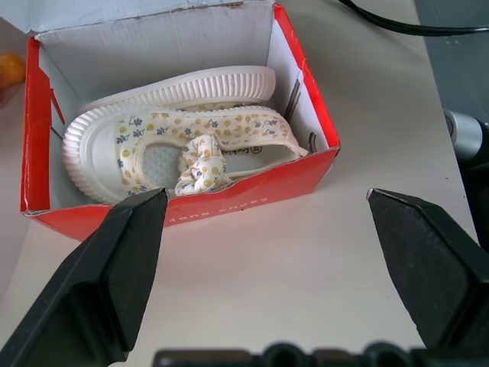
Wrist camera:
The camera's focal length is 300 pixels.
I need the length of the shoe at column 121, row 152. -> 156 mm
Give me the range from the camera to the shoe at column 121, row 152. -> 199 mm
